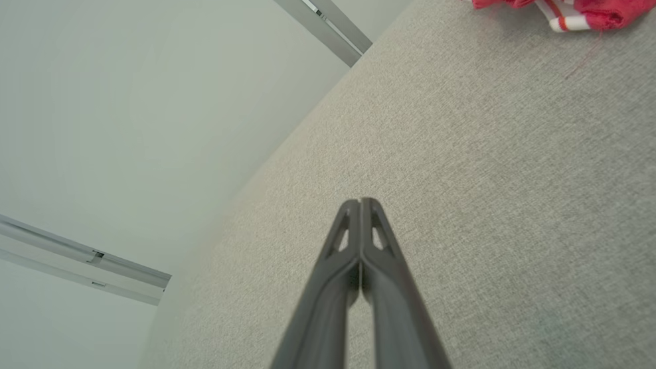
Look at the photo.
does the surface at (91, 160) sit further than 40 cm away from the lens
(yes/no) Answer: Yes
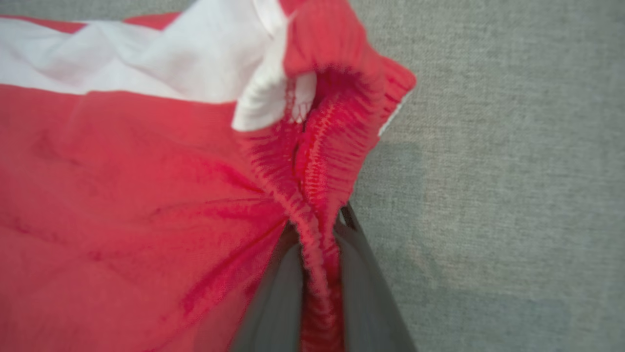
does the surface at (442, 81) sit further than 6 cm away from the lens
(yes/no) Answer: Yes
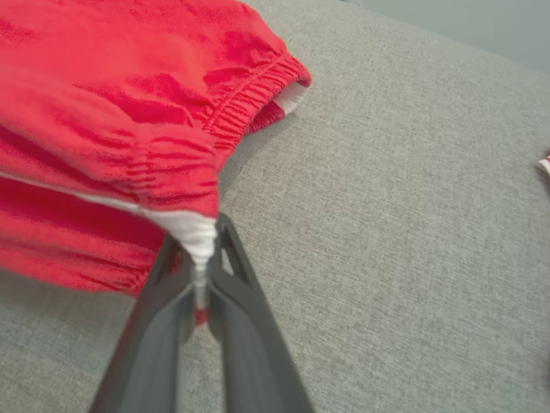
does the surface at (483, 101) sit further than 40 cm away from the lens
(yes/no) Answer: No
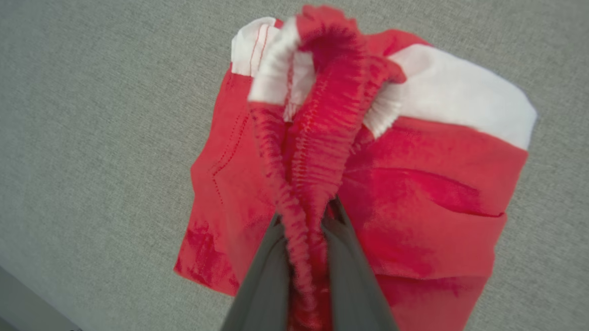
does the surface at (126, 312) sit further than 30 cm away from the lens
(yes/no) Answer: No
